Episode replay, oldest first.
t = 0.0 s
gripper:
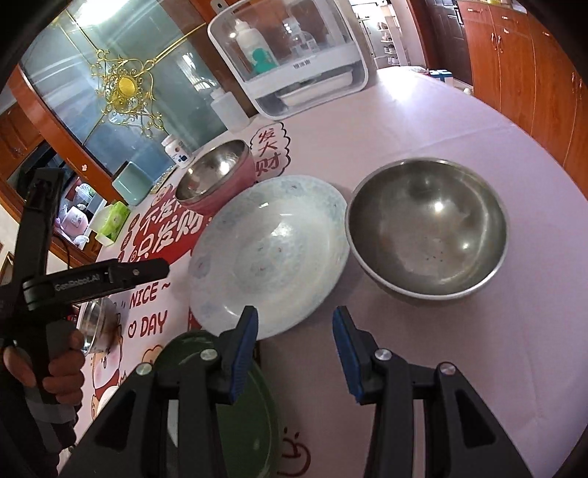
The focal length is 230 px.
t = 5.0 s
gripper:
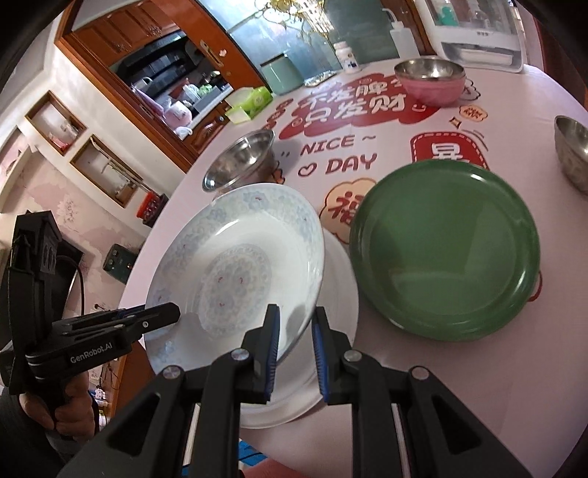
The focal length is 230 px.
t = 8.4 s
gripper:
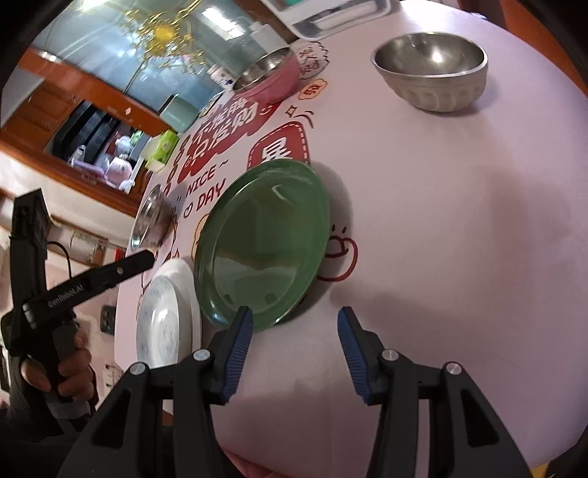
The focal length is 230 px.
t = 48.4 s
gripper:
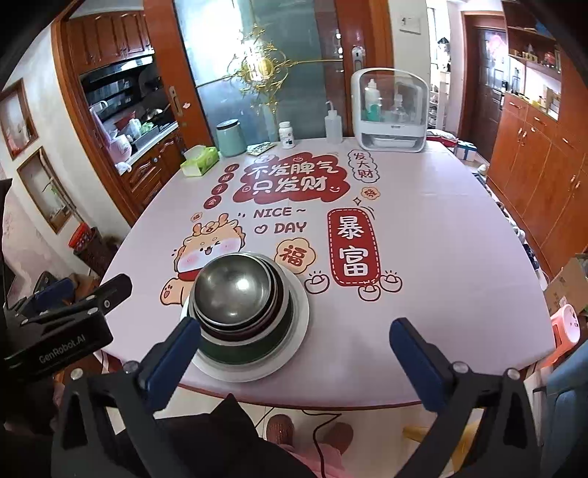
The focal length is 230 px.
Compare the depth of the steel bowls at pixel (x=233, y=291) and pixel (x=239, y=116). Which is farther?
pixel (x=239, y=116)
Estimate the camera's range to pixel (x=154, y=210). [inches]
25.9
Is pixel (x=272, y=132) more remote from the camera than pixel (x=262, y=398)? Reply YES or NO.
YES.
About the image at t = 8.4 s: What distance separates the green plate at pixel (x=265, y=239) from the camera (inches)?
8.4
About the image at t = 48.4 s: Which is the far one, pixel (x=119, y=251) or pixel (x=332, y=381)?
pixel (x=119, y=251)
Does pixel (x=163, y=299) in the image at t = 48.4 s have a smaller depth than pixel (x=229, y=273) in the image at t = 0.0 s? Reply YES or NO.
NO.
